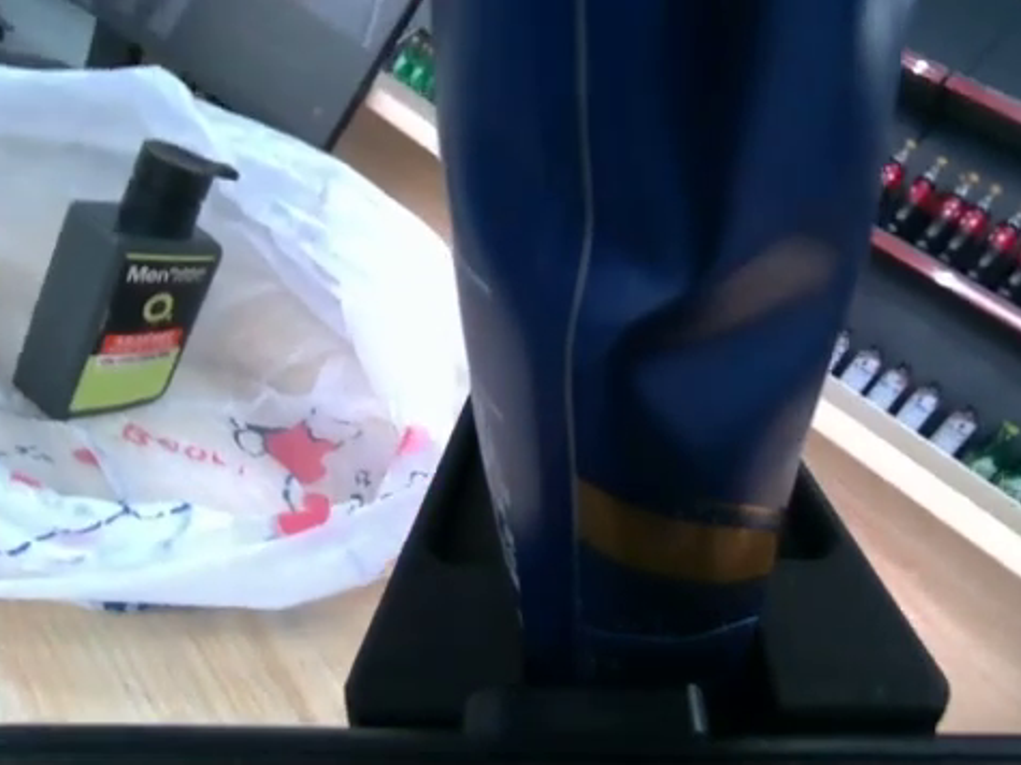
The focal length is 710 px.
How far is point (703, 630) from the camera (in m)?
0.064
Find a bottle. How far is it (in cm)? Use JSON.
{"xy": [134, 261], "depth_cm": 32.0}
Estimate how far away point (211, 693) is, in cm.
27.0
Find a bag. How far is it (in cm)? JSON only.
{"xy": [153, 514], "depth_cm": 26.1}
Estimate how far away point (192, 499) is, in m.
0.345
